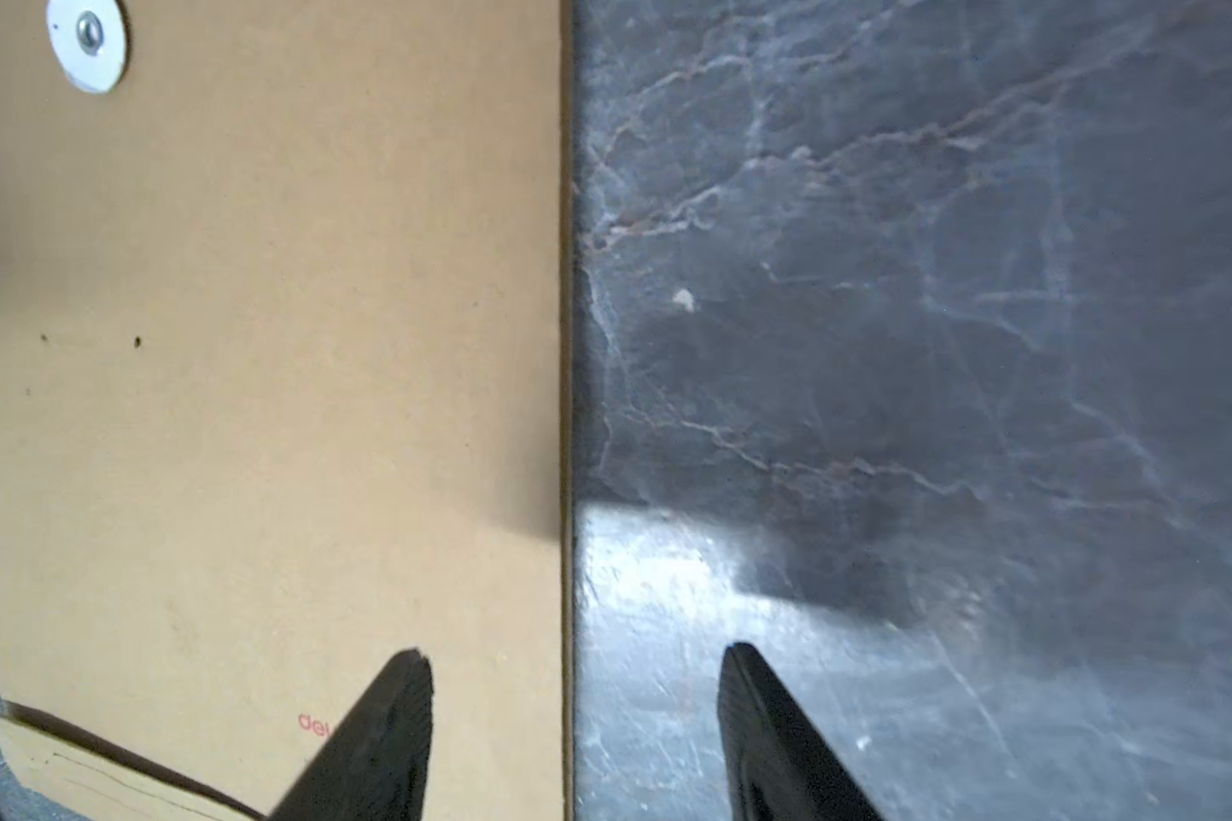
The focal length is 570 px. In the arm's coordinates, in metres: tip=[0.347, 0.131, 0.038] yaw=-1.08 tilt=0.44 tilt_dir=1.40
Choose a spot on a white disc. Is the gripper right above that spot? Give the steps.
White disc: pixel (82, 14)
Where the gripper would land: (622, 606)
Offset right in the picture ≈ -0.135 m
Offset up in the picture ≈ 0.120 m
Picture right, in the arm's axes = (cos(yaw), sin(yaw)) = (cos(-1.08), sin(-1.08)) = (0.471, -0.882)
Picture up, in the arm's axes = (-sin(yaw), cos(yaw)) = (0.882, 0.471)
Move = offset right × picture right + offset up × picture up = -0.135 × (0.471, -0.882) + 0.120 × (0.882, 0.471) = (0.042, 0.176) m
Goal = tip + move = (0.347, 0.131) + (0.042, 0.176) = (0.389, 0.307) m
Length of the move = √(0.042² + 0.176²) = 0.181 m
Lined up (within 0.02 m)? 0.181 ≥ 0.02, so no
